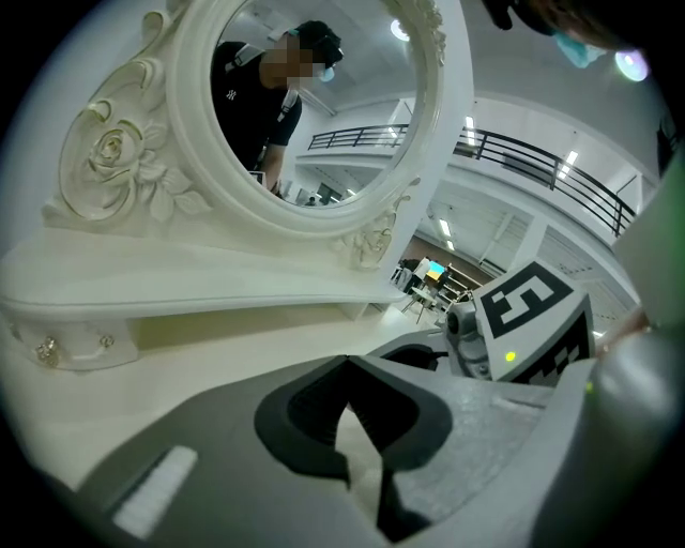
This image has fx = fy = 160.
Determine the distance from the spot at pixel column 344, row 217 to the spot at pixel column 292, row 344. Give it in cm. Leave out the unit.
24.7
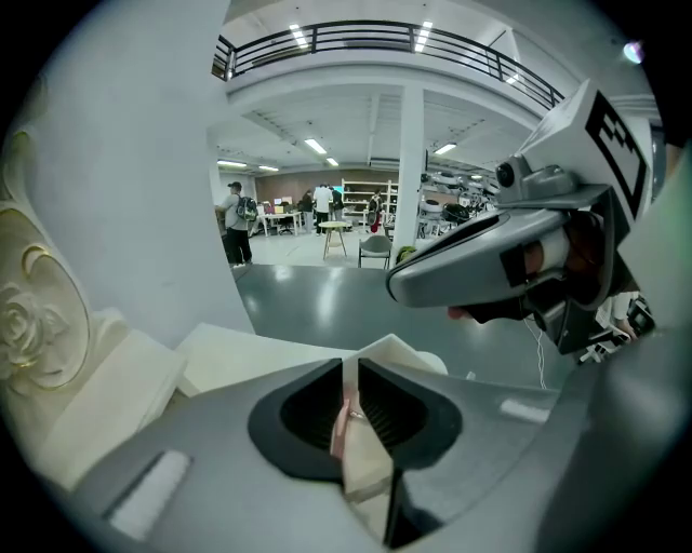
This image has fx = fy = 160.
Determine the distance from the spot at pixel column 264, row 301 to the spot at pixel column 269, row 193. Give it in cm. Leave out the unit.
431.2
